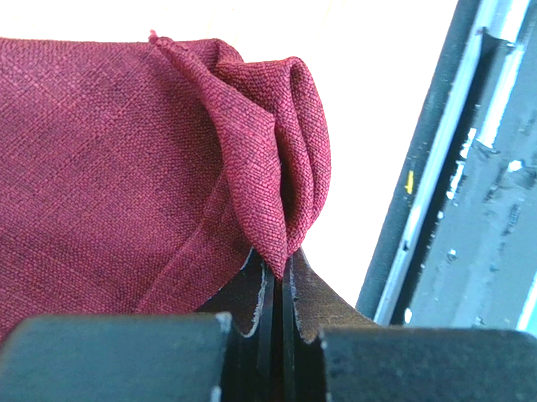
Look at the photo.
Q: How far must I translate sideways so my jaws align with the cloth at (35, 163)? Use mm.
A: Close to 70 millimetres to the left.
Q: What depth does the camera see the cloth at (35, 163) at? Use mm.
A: Estimated at 108 millimetres.
